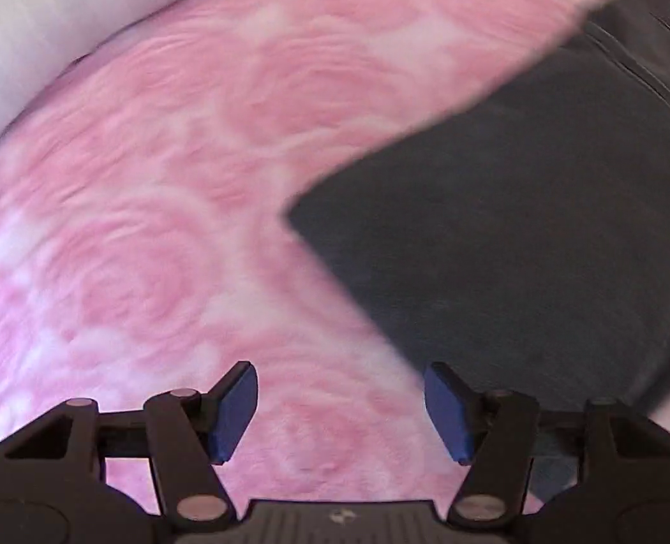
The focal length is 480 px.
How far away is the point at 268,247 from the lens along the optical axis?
26.1 centimetres

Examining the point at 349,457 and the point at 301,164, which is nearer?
the point at 349,457

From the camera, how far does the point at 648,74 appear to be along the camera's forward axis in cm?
26.7

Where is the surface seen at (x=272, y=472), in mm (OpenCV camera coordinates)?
(-30, 96, 213)

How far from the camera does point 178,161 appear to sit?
29.7 centimetres

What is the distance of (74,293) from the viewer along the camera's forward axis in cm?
26.5

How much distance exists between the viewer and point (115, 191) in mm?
295

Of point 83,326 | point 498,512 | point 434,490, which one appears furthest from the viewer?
point 83,326

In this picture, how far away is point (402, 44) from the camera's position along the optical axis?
319 millimetres

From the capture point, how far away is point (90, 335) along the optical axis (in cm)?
25.2

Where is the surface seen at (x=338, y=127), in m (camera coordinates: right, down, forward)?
(0.002, -0.091, 0.292)

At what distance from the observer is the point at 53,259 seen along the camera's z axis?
278 millimetres

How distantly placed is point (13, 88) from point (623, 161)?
456mm

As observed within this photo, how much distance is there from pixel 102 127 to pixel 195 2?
158 mm

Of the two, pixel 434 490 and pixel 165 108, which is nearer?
pixel 434 490

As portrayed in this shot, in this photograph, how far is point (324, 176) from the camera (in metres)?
0.273

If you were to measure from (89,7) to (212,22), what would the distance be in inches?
4.34

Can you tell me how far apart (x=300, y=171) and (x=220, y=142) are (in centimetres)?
6.3

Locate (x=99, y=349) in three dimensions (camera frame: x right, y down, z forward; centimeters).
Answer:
(-13.5, 4.5, 24.8)

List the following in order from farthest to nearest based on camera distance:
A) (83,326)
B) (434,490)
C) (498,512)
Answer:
(83,326)
(434,490)
(498,512)

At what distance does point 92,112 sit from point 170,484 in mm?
356

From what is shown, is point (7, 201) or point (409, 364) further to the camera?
point (7, 201)

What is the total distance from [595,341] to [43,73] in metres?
0.441
